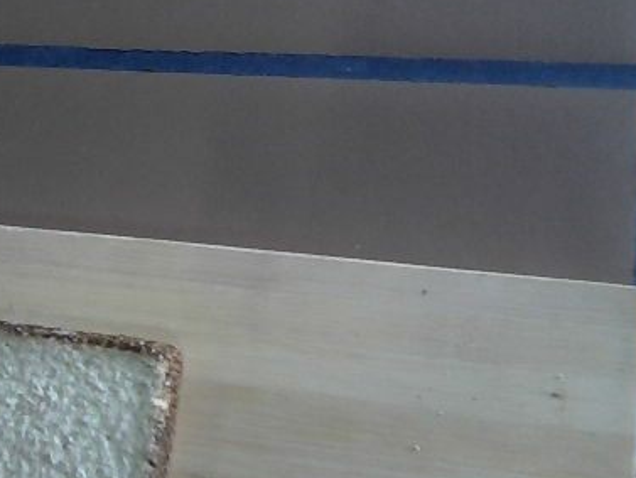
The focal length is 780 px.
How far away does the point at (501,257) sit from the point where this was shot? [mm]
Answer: The point at (501,257) sits about 318 mm away.
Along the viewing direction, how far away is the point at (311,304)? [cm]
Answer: The point at (311,304) sits about 31.7 cm away.
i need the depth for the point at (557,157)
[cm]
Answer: Looks like 32.0 cm.
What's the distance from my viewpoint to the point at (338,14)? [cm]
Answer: Roughly 33.6 cm.
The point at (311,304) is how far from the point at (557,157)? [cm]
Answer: approx 11.5 cm
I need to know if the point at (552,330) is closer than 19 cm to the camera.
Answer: no
